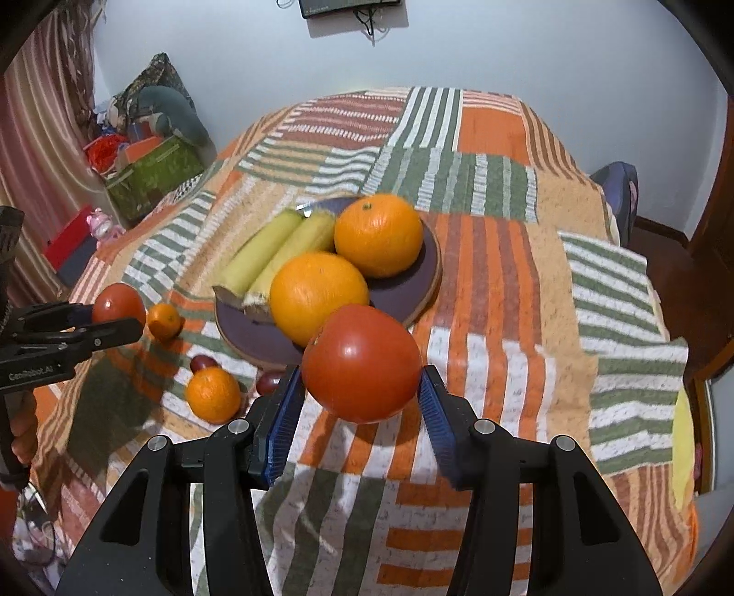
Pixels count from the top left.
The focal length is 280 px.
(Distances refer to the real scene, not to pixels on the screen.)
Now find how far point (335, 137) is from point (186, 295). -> about 32.2 cm
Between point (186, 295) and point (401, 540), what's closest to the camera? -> point (401, 540)
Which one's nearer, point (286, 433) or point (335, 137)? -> point (286, 433)
